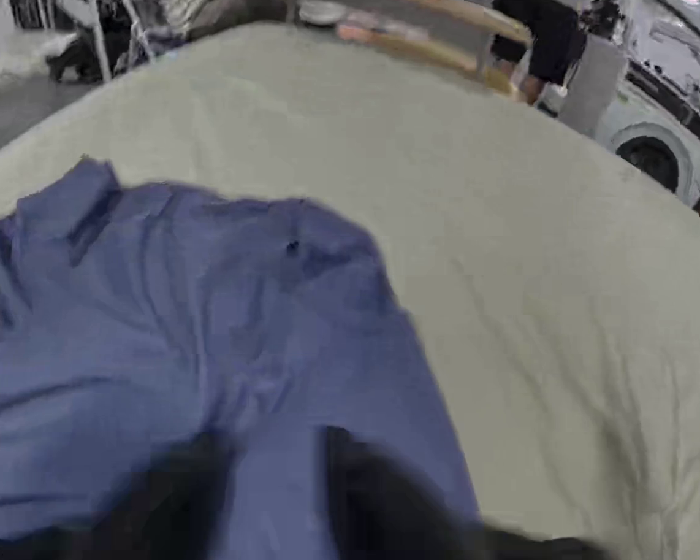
Compute the depth of point (348,306) in camera coordinates. Roughly is fine. 25 cm
Quick one: point (165,67) nearer the lens than point (195,389)? No
depth check: point (110,459) vs point (327,179), which is farther Point (327,179)
